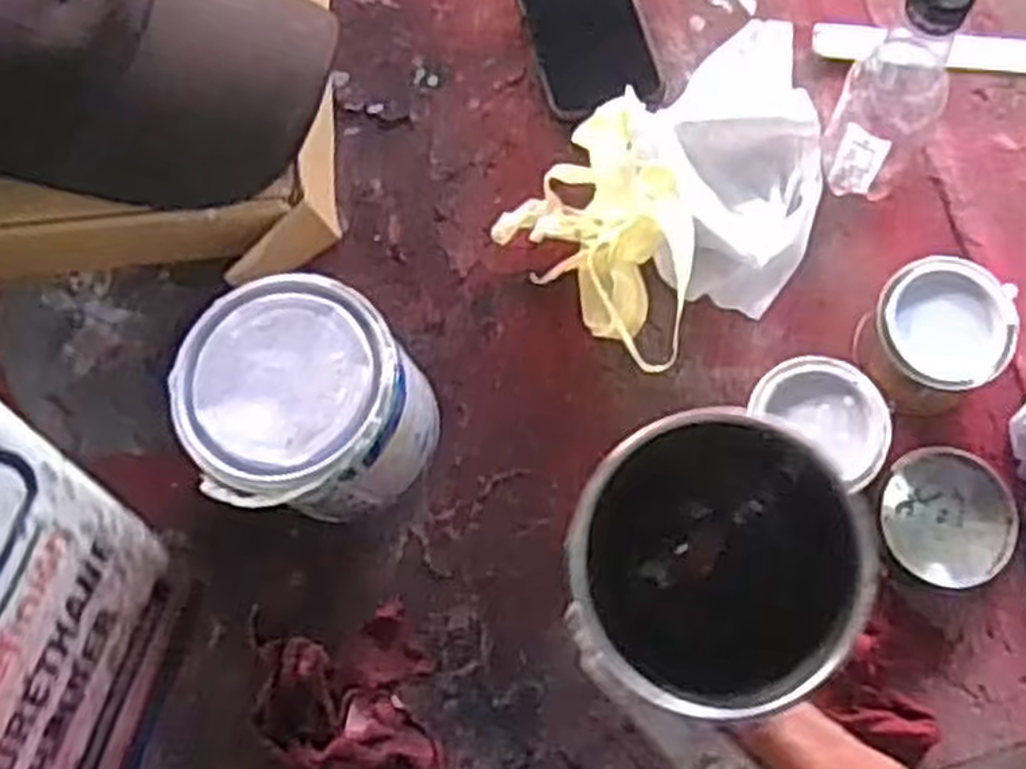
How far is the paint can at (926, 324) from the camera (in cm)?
59.0
